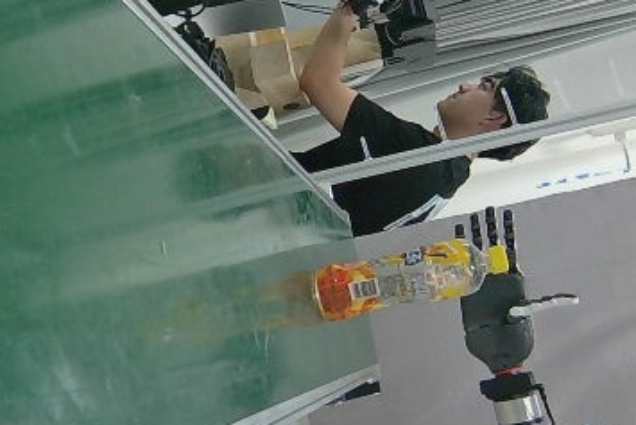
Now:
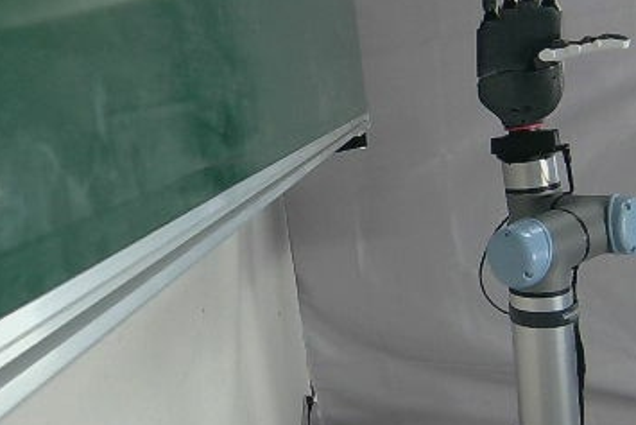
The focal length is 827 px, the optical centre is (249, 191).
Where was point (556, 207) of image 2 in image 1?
out of view
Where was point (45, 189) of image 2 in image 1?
[202, 391]
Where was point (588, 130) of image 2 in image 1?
[570, 372]
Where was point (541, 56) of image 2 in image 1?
[512, 312]
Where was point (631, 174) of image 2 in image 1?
[615, 409]
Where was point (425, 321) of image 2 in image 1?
out of view
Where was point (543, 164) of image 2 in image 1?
[526, 401]
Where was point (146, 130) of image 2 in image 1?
[233, 369]
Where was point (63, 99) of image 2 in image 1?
[205, 354]
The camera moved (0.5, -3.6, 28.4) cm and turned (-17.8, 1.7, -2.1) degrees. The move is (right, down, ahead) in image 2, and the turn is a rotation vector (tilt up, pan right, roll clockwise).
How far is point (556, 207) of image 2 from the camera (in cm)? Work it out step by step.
In image 1: out of view, so can't triangulate
Depth ≈ 107.6 cm
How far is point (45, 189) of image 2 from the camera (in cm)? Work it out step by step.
In image 1: (202, 391)
Lens distortion: small
Without the rotation = (202, 391) rotated by (17.8, -1.7, 2.1) degrees = (176, 128)
Parallax in x = 176 - 45 = 131 px
Pixels from centre = 176 - 249 = -73 px
Depth = (focal length × move right - pixels from centre × move ahead) / parallax = (827 × 0.5 - (-73) × 28.4) / 131 = (413.5 - (-2073.2)) / 131 = 2486.7 / 131 = 19.0 cm
